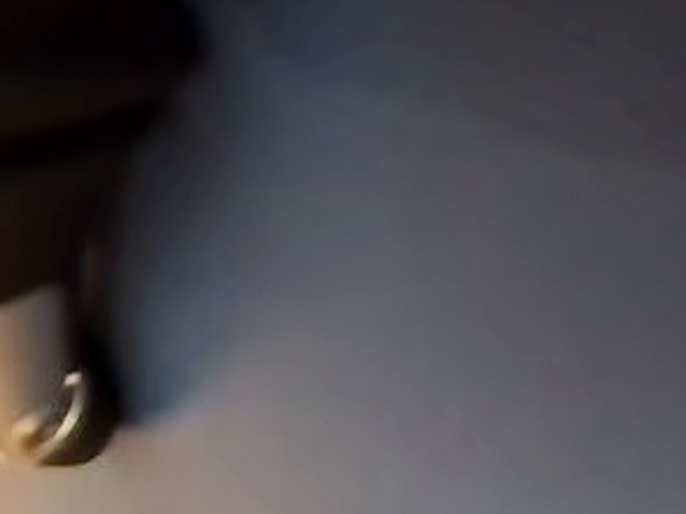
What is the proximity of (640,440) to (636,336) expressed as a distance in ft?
0.04

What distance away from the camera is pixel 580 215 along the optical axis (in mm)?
80

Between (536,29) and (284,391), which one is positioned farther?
(284,391)

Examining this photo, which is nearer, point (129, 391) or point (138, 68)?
point (138, 68)

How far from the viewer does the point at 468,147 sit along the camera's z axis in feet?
0.26

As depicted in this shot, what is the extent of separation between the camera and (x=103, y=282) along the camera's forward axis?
4.48 inches

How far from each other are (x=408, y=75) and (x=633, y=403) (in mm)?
43

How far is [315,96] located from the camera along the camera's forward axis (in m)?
0.08

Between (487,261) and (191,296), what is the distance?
0.04 metres

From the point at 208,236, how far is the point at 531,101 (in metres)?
0.05

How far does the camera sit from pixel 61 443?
0.395 ft

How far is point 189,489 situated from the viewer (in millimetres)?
119

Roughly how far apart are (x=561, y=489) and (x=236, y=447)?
49mm

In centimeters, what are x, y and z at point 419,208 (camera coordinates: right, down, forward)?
(0.9, -0.5, 8.4)

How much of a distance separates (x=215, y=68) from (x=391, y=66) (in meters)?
0.03

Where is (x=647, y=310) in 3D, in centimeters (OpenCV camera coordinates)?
(3.3, 0.6, 7.8)

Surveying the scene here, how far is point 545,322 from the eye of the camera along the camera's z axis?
0.09m

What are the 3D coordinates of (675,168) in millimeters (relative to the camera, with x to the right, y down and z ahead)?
(30, -8, 68)

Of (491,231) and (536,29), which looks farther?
(491,231)

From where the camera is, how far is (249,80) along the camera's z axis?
3.29 inches

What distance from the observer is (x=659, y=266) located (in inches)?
3.01
